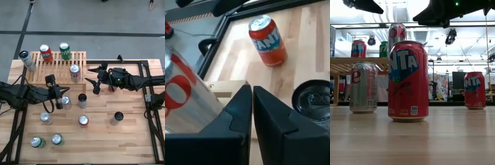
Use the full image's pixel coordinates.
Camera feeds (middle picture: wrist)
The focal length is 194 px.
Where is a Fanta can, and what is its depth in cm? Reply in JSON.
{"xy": [268, 40], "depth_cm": 43.4}
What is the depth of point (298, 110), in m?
0.219
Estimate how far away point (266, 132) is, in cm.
7.6
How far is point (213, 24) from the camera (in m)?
2.718
